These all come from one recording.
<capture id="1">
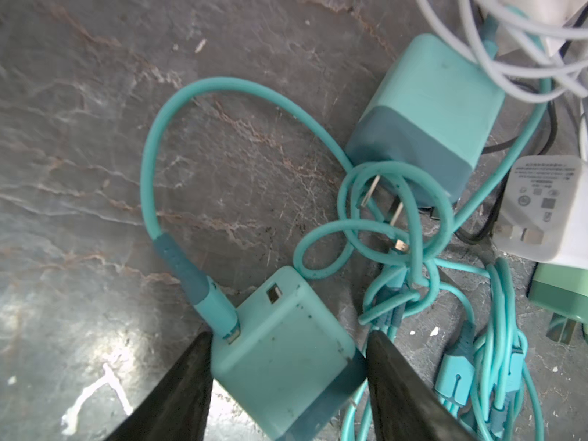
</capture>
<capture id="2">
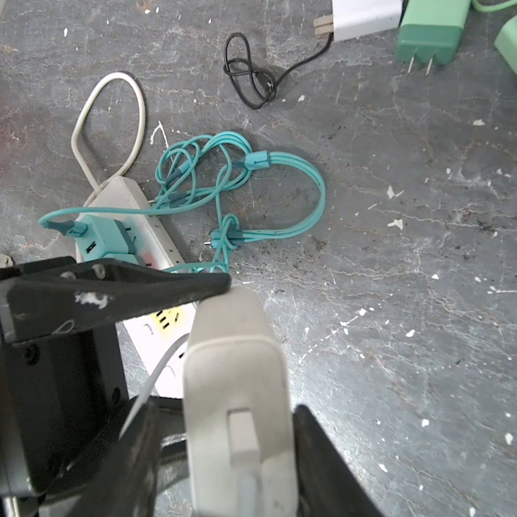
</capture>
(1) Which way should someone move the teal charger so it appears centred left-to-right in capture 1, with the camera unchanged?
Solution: left
